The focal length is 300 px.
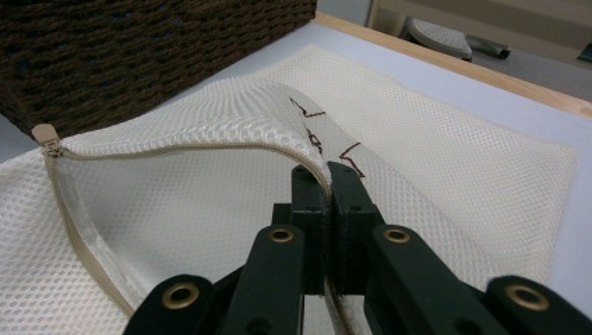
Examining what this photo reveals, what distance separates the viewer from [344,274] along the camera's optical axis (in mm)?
80

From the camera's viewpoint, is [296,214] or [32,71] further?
[32,71]

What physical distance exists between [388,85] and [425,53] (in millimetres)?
156

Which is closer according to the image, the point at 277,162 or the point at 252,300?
the point at 252,300

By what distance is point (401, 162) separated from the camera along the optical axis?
0.824 ft

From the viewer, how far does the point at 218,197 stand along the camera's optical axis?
0.213 metres

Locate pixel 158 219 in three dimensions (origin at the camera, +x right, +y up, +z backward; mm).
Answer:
(-89, -34, -197)

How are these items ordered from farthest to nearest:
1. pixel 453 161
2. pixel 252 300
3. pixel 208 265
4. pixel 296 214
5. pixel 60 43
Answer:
pixel 453 161 > pixel 60 43 > pixel 208 265 > pixel 296 214 > pixel 252 300

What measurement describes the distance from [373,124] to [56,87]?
250 millimetres

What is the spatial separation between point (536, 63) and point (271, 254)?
2227 millimetres

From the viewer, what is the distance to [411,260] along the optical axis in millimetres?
61

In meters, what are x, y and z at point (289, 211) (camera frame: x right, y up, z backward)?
(-0.002, -0.013, -0.089)

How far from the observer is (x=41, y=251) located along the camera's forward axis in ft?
0.523

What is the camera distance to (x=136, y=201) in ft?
0.654

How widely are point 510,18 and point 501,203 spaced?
1237 millimetres

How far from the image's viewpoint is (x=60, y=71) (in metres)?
0.207

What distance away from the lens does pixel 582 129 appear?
1.009 feet

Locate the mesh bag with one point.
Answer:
[420, 159]
